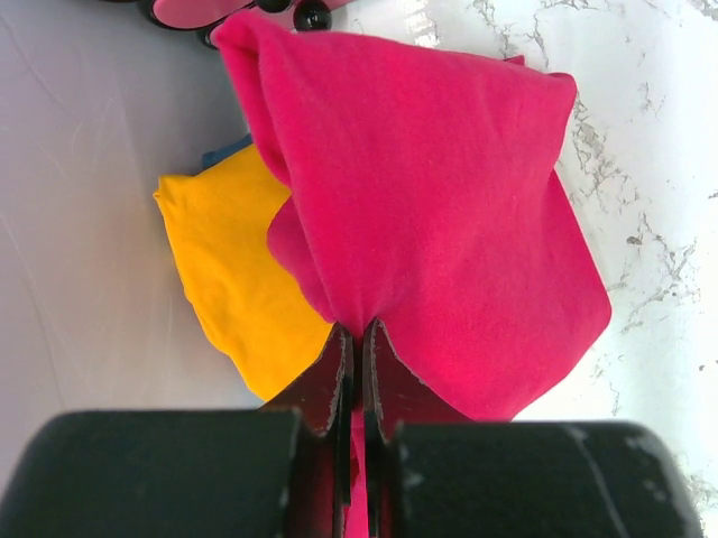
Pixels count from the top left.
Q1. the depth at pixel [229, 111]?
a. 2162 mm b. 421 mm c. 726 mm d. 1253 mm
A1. b

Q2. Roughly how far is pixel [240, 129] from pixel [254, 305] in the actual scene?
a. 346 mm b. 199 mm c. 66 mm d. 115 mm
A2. b

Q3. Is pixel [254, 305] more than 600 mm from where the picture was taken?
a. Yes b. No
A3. b

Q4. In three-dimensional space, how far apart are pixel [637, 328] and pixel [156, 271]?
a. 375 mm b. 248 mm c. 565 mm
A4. a

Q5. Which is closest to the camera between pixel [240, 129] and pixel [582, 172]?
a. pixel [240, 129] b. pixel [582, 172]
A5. b

